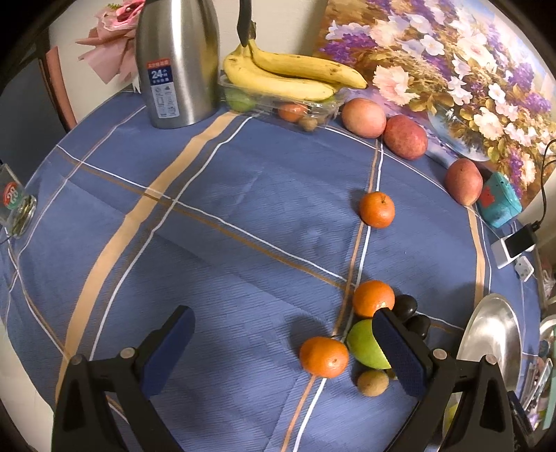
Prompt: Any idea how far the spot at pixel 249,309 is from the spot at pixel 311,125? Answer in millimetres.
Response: 247 millimetres

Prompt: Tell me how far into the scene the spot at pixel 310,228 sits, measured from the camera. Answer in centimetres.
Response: 20.5 centimetres

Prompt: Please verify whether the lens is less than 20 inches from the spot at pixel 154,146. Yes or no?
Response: yes

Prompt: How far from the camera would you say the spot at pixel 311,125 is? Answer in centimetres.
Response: 26.1 centimetres

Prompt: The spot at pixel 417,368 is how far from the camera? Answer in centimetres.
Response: 5.9 centimetres

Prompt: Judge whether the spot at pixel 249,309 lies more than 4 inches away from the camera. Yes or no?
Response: yes

